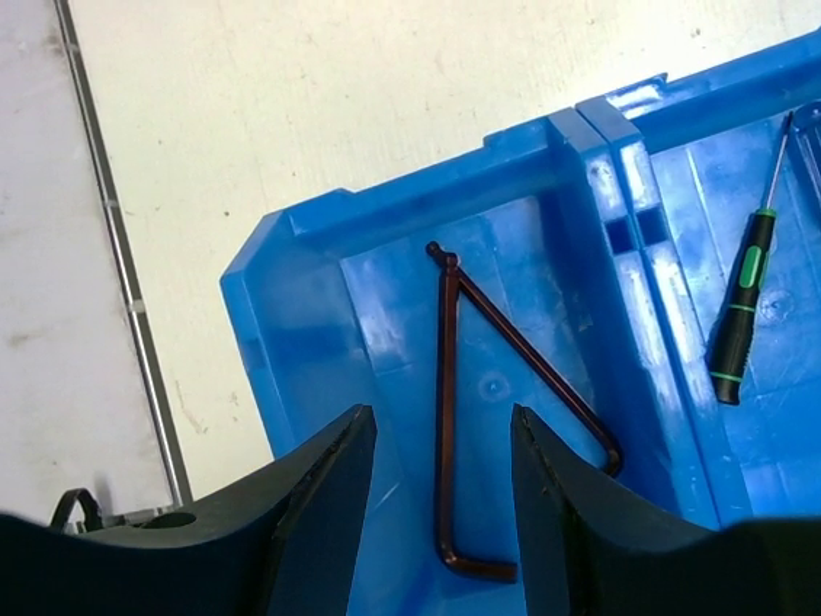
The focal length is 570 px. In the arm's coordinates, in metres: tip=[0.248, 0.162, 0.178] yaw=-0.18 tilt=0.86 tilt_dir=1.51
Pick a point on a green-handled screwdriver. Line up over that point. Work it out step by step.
Green-handled screwdriver: at (734, 333)
Going straight down, the gripper lands at: (494, 376)
Offset right in the image: about 0.122 m
Offset up in the image: about 0.024 m
Image right, in the arm's axes = (cos(yaw), sin(yaw)) = (cos(-0.18), sin(-0.18)) = (0.984, -0.179)
Image up, in the arm's axes = (-sin(yaw), cos(yaw)) = (0.179, 0.984)
Move = offset right * image right + offset up * image up = 0.122 * (0.984, -0.179) + 0.024 * (0.179, 0.984) = (0.124, 0.002) m
New position = tip + move = (0.248, 0.162) + (0.124, 0.002) = (0.372, 0.164) m
Length of the move = sqrt(0.124^2 + 0.002^2) = 0.124 m
Lined up to begin with (within 0.02 m)? 0.124 >= 0.02, so no
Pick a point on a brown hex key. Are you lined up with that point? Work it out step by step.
Brown hex key: at (454, 279)
Going straight down, the gripper lands at: (494, 376)
Offset right in the image: about -0.022 m
Offset up in the image: about 0.052 m
Image right, in the arm's axes = (cos(yaw), sin(yaw)) = (cos(-0.18), sin(-0.18)) = (0.984, -0.179)
Image up, in the arm's axes = (-sin(yaw), cos(yaw)) = (0.179, 0.984)
Move = offset right * image right + offset up * image up = -0.022 * (0.984, -0.179) + 0.052 * (0.179, 0.984) = (-0.012, 0.055) m
New position = tip + move = (0.248, 0.162) + (-0.012, 0.055) = (0.236, 0.217) m
Length of the move = sqrt((-0.012)^2 + 0.055^2) = 0.056 m
Lined up (within 0.02 m)? 0.056 >= 0.02, so no
